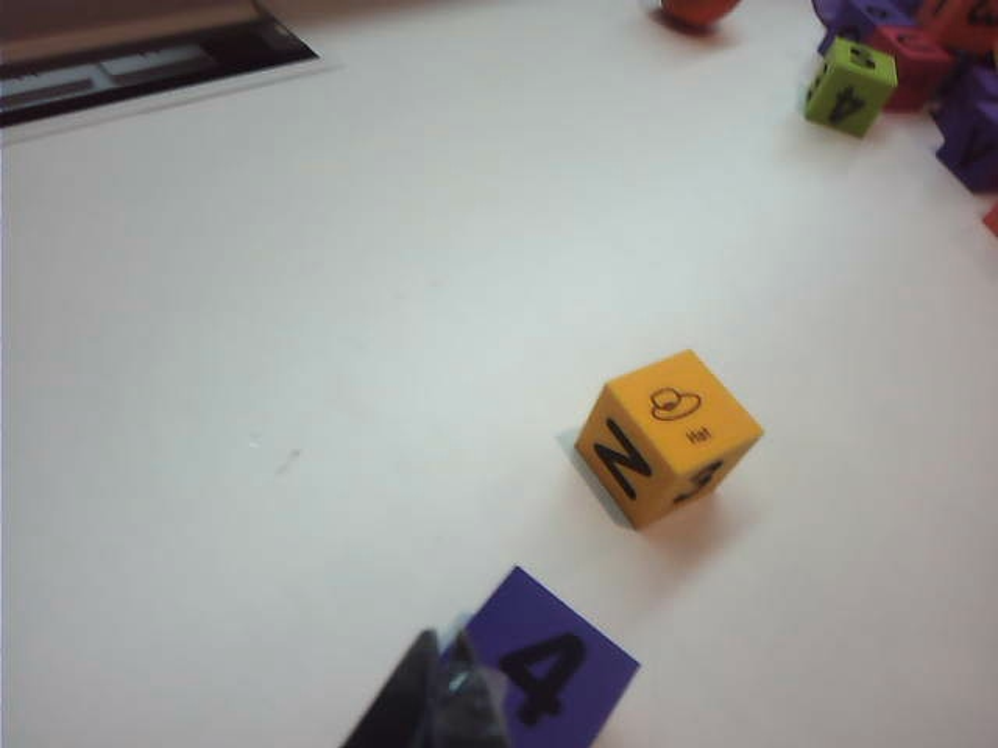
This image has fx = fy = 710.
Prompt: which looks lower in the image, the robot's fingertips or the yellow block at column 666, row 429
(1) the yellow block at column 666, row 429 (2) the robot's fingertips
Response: (2)

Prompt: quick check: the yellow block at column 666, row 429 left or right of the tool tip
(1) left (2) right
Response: (2)

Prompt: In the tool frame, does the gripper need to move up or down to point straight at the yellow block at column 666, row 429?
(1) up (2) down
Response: (2)

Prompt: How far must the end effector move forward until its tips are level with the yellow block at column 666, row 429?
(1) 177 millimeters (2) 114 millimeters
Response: (1)

